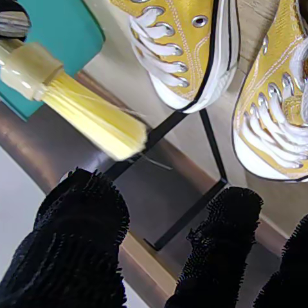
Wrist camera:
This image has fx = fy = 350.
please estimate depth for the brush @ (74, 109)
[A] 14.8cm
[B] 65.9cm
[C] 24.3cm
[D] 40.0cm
[C]

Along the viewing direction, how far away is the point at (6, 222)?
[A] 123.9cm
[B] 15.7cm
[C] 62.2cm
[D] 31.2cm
[C]

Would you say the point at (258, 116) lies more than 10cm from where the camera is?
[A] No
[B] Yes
[B]

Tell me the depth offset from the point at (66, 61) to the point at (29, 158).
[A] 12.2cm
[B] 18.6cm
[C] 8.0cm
[B]

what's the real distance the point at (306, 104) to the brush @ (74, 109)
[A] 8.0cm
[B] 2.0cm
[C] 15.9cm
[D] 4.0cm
[C]

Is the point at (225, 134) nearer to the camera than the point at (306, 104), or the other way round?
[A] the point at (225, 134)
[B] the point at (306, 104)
[B]

